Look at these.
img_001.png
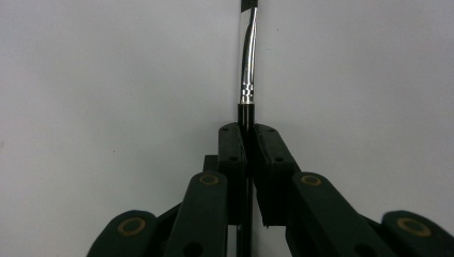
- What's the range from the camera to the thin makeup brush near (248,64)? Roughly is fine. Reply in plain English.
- As far as I can tell, the thin makeup brush near (248,64) is 4 inches from the camera.
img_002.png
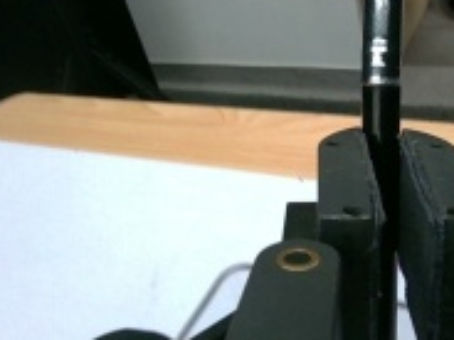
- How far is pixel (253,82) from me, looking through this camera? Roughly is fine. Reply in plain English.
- From the lens, pixel (253,82) is about 67 inches away.
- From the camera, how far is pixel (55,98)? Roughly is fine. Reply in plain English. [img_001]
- The distance between the lens and pixel (55,98) is 4 inches.
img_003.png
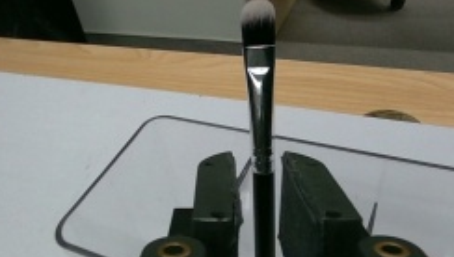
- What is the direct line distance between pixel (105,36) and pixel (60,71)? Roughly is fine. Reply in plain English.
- The actual distance between pixel (105,36) and pixel (60,71) is close to 54 inches.
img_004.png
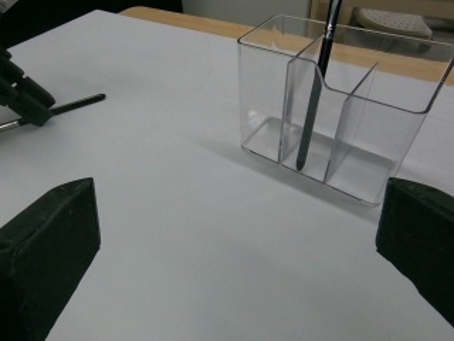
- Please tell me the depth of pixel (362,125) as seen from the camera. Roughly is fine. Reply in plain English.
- The depth of pixel (362,125) is 8 inches.
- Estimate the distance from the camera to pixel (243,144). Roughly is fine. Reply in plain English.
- As far as I can tell, pixel (243,144) is 11 inches from the camera.
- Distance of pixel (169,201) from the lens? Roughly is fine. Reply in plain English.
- Measured from the camera, pixel (169,201) is 10 inches away.
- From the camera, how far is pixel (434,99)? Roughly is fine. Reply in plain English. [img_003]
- Pixel (434,99) is at a depth of 13 inches.
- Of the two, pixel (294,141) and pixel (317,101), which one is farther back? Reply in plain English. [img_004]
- From the camera's viewpoint, the farther of pixel (294,141) and pixel (317,101) is pixel (294,141).
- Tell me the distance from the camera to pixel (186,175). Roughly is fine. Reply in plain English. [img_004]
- Pixel (186,175) has a depth from the camera of 11 inches.
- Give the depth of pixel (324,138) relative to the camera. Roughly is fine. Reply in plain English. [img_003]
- As far as I can tell, pixel (324,138) is 11 inches from the camera.
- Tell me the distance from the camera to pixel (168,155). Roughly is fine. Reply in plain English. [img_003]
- Pixel (168,155) sits 6 inches from the camera.
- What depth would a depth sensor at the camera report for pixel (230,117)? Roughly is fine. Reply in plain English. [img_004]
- The depth of pixel (230,117) is 13 inches.
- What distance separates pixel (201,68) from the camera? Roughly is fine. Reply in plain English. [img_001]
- The range from the camera to pixel (201,68) is 4 inches.
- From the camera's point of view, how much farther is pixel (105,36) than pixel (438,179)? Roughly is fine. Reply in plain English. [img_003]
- With pixel (438,179) set to zero depth, pixel (105,36) sits at 64 inches.
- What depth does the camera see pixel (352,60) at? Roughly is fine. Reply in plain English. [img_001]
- The camera is separated from pixel (352,60) by 4 inches.
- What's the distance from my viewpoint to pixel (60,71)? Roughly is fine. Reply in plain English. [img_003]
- Pixel (60,71) has a depth from the camera of 18 inches.
